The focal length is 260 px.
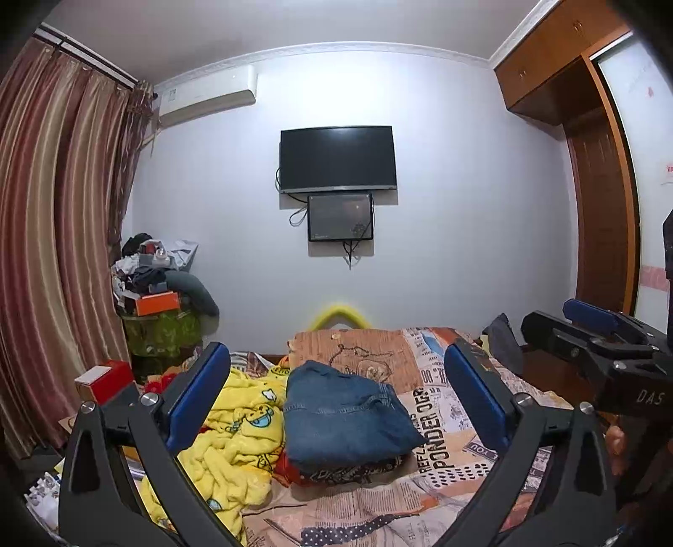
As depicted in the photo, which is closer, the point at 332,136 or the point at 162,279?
the point at 162,279

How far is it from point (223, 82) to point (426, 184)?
1.649m

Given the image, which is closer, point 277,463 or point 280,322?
point 277,463

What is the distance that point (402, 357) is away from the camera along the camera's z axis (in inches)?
33.39

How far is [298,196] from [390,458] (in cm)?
152.9

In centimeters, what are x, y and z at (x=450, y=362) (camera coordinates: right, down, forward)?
(4.9, 4.0, 10.0)

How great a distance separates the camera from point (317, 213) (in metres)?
1.546

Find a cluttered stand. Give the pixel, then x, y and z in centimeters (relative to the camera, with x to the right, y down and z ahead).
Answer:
(160,320), at (-104.2, 28.8, 124.1)

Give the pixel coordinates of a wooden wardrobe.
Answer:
[601,218]

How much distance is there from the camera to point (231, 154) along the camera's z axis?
1.587m

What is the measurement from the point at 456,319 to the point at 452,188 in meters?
0.922

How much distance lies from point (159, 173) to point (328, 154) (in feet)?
4.499

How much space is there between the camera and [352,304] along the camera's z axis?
5.540 feet

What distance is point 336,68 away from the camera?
4.885 ft

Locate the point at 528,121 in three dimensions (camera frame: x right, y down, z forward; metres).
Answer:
(1.667, -1.301, 1.496)

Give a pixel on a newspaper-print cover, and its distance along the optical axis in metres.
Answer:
(437, 446), 0.421 metres

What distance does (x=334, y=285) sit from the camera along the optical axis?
1676mm

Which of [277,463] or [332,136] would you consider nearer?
[277,463]

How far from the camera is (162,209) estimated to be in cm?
163.1

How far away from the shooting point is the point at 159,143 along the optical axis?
1.578 metres

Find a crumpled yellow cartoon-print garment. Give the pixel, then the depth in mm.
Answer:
(235,438), 456 mm

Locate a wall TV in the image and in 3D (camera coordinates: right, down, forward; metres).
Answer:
(337, 158), at (-0.002, -0.706, 1.513)
